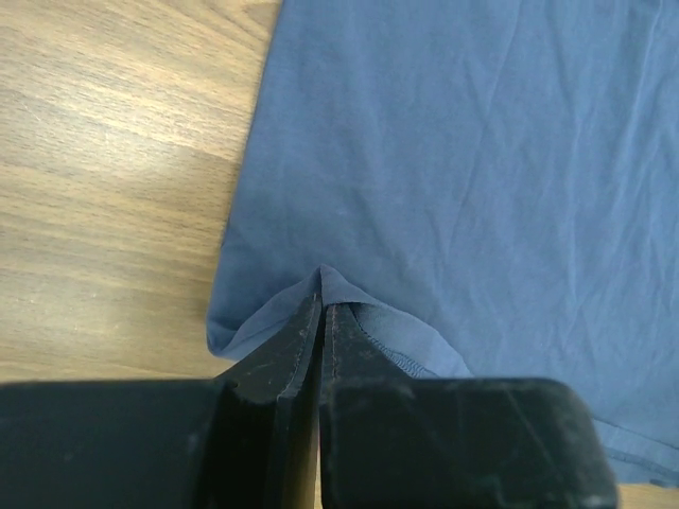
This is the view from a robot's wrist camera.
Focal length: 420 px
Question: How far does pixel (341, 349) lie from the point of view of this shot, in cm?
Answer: Approximately 9 centimetres.

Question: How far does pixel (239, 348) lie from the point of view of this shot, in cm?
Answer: Approximately 20 centimetres.

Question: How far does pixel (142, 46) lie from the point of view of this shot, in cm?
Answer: Approximately 17 centimetres.

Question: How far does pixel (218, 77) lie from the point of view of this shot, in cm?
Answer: Approximately 18 centimetres.

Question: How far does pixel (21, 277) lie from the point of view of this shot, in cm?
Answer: Approximately 17 centimetres.

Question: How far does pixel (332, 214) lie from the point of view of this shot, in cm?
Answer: Approximately 21 centimetres.

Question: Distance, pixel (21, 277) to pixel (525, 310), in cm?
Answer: About 27 centimetres apart.

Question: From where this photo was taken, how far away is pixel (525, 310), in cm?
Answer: I'd say 26 centimetres.

